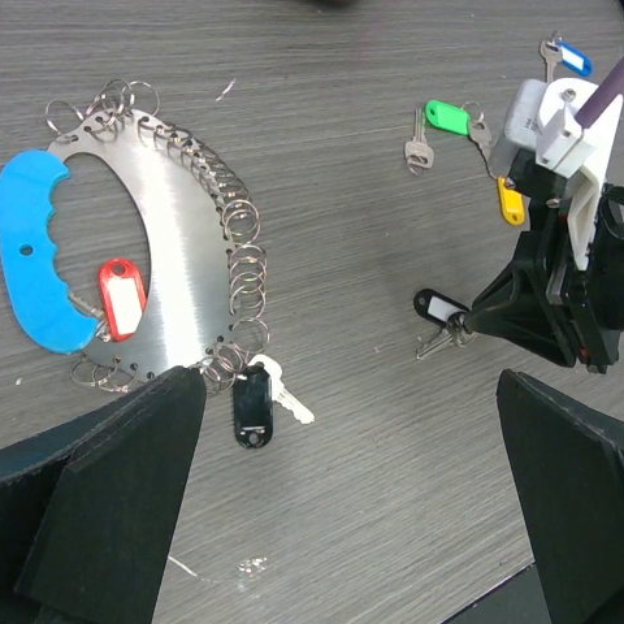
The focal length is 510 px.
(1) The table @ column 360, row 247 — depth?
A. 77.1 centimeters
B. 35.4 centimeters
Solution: B. 35.4 centimeters
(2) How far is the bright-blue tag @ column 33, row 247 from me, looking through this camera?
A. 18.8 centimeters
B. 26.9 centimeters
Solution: B. 26.9 centimeters
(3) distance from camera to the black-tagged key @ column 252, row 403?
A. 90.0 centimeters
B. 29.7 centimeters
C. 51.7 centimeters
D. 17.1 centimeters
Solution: B. 29.7 centimeters
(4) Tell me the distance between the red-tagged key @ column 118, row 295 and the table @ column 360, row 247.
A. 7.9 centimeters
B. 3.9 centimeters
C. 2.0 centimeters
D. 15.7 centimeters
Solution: D. 15.7 centimeters
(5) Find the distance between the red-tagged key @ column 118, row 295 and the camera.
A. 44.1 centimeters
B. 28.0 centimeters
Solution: B. 28.0 centimeters
